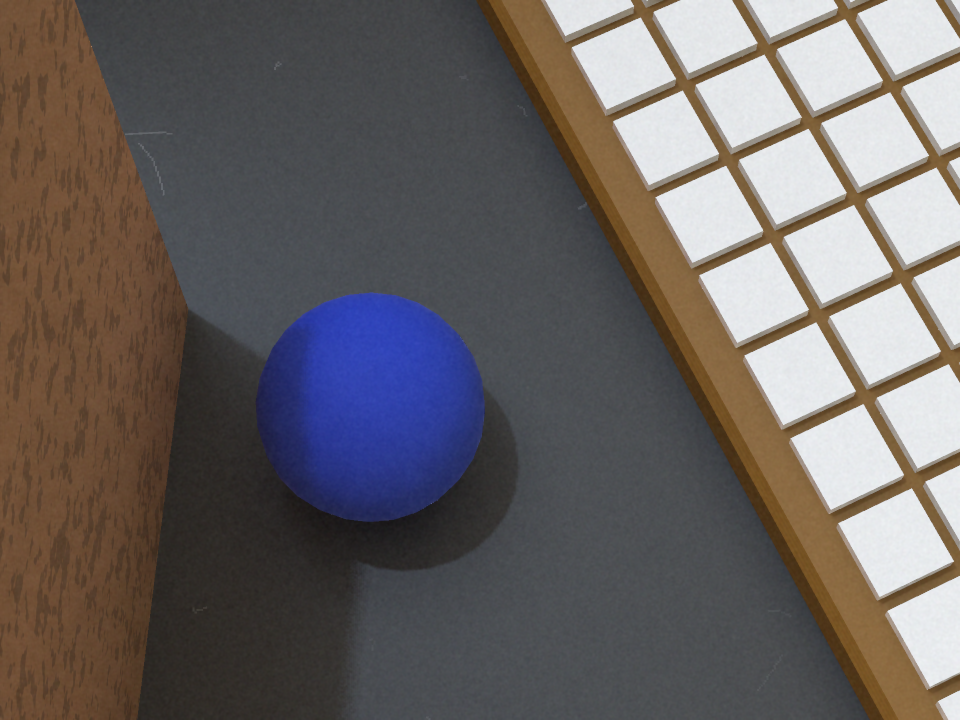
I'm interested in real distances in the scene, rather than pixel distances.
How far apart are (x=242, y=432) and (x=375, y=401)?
0.053 m

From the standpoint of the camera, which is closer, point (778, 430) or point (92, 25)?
point (778, 430)

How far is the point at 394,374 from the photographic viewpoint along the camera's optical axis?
15.87 inches

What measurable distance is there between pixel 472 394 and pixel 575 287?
51 millimetres

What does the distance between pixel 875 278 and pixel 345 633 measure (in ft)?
0.413

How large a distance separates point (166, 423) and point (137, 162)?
0.063 metres

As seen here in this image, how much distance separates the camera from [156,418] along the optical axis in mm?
427

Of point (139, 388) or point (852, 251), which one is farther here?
point (852, 251)

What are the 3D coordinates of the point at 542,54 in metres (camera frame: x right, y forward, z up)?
(0.013, 0.459, 0.064)

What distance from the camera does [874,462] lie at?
42.4 cm

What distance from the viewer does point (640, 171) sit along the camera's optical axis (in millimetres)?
447

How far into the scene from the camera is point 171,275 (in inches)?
17.07

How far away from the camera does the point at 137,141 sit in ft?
1.539

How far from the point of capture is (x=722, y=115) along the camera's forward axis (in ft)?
1.477

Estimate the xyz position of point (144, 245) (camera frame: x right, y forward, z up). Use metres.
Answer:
(-0.062, 0.404, 0.021)

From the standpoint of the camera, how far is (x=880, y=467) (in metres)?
0.423

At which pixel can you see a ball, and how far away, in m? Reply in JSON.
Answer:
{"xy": [370, 407], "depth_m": 0.402}

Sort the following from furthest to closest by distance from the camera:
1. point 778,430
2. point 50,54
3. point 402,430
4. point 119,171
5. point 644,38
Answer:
point 644,38 → point 778,430 → point 402,430 → point 119,171 → point 50,54
